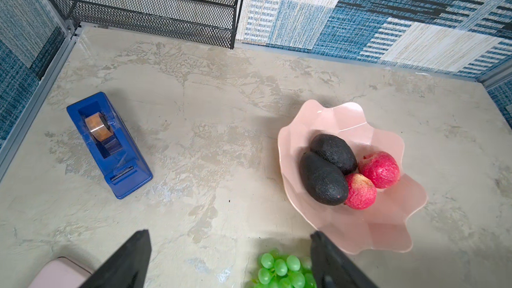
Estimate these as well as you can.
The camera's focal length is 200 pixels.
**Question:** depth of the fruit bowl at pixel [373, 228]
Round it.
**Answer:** ~33 cm

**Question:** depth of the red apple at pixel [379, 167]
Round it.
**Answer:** ~33 cm

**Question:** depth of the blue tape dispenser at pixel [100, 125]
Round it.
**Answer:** ~29 cm

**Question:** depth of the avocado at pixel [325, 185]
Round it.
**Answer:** ~32 cm

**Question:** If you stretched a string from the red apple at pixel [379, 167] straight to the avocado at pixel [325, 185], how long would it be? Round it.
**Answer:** ~10 cm

